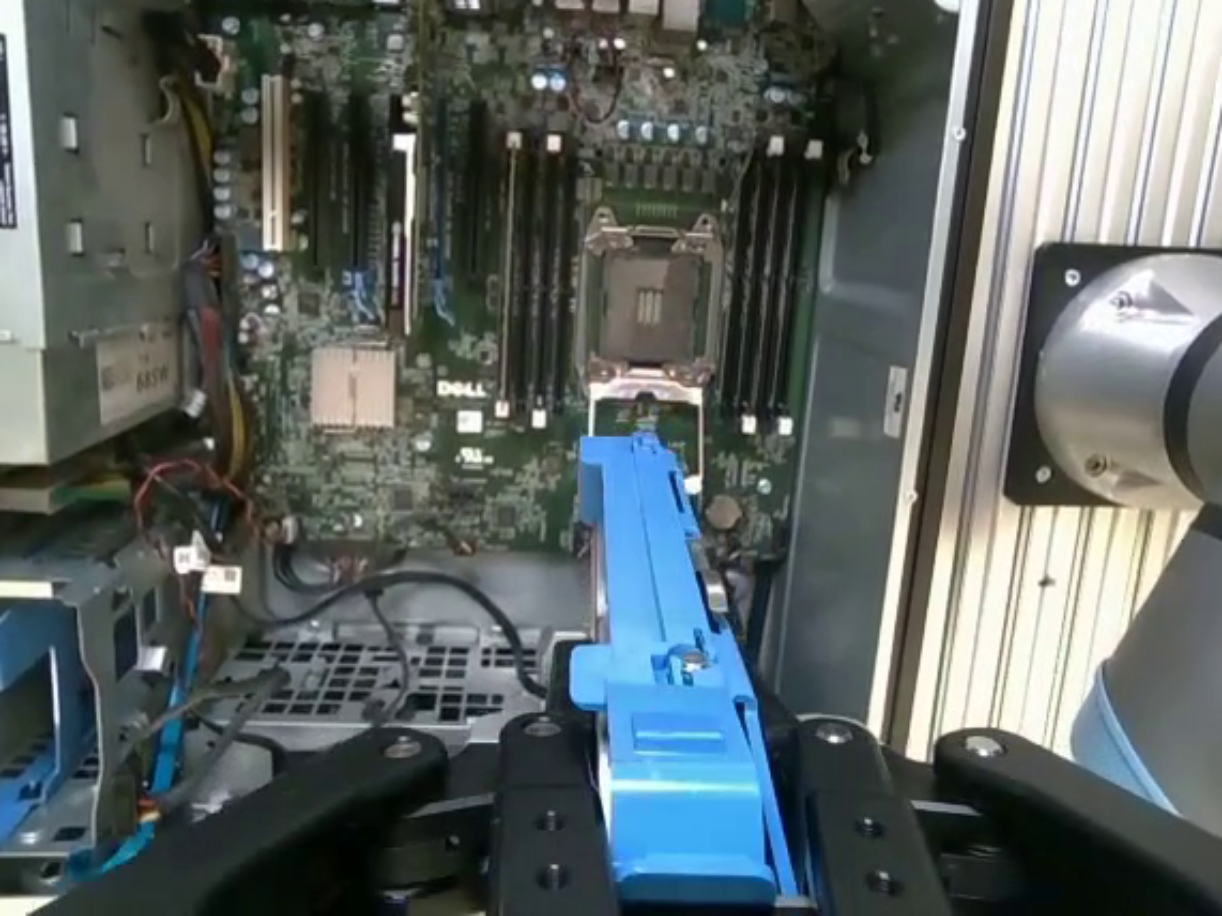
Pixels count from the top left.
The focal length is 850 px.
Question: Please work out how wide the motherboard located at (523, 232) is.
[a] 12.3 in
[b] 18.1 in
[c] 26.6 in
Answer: [a]

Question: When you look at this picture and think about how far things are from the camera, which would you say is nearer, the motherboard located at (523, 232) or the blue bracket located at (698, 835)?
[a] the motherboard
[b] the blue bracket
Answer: [b]

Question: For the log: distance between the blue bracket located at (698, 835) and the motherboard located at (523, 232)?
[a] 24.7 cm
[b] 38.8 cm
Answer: [b]

